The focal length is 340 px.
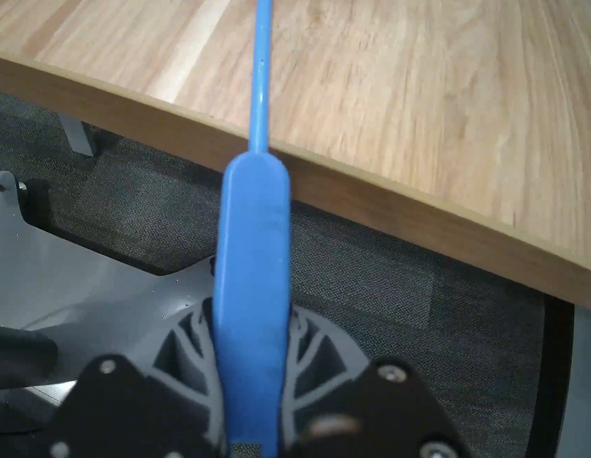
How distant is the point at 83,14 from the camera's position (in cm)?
12.7

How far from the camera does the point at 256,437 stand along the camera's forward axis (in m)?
0.10

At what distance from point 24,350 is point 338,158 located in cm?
71.8

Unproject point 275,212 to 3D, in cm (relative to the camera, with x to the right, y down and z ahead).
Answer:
(-0.6, -0.5, 10.4)

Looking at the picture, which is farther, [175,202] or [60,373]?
[175,202]

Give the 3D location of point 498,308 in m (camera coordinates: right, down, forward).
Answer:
(0.550, 0.217, 0.912)

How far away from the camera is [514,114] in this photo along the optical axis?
138 millimetres

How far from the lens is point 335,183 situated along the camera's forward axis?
0.12 meters

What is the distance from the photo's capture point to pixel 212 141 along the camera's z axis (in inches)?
4.89

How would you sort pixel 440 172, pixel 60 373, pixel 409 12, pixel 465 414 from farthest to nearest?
1. pixel 465 414
2. pixel 60 373
3. pixel 409 12
4. pixel 440 172

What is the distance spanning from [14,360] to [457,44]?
75.4 cm

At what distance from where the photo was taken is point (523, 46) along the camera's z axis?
0.513ft

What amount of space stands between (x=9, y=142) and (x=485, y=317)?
4.924ft

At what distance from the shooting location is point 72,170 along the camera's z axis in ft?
2.91

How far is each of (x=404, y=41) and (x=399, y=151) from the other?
6.0cm

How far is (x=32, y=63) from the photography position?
0.12m

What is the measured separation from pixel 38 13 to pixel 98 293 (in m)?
0.71

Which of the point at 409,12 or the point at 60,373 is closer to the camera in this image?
the point at 409,12

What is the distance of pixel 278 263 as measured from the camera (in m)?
0.10

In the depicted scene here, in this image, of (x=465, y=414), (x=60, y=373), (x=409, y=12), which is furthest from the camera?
(x=465, y=414)

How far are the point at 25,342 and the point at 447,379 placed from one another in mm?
948

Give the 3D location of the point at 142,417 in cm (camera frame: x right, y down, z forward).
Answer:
(-2.9, 3.8, 6.1)

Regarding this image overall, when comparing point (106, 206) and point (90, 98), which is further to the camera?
point (106, 206)
